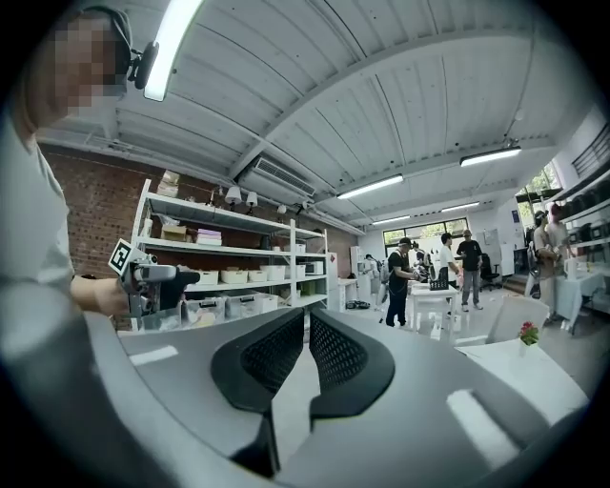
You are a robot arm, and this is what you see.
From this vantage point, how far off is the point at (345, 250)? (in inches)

It's 208.1 inches away.

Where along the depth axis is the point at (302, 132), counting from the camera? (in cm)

167.1 centimetres, roughly.

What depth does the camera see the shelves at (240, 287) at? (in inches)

The depth is 61.7 inches.

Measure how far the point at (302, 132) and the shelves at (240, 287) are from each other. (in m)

Roughly 2.102 metres in a straight line.

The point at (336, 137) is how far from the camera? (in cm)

Close to 174.9 centimetres.

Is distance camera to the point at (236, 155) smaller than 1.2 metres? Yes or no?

no

